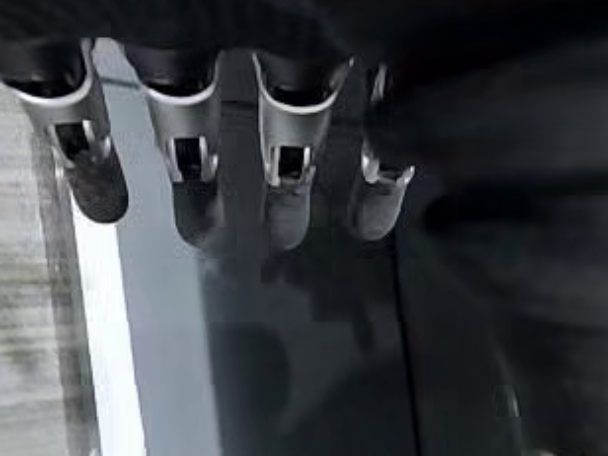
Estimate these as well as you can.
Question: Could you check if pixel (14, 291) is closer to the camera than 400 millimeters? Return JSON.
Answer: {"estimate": false}

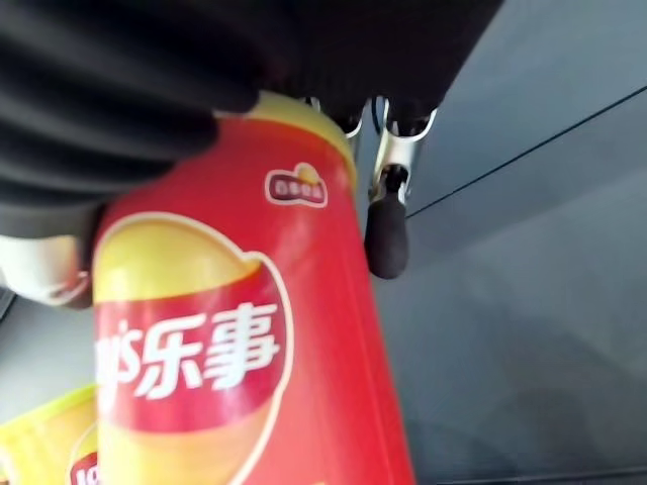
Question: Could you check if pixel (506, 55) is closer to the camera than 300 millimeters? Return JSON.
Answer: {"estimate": true}

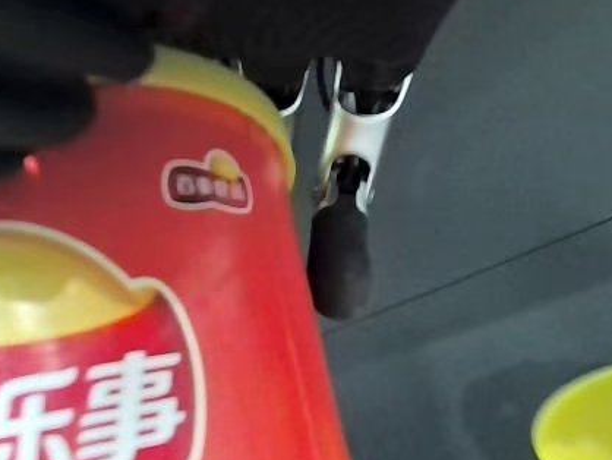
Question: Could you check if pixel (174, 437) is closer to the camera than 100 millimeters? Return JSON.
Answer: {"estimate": true}

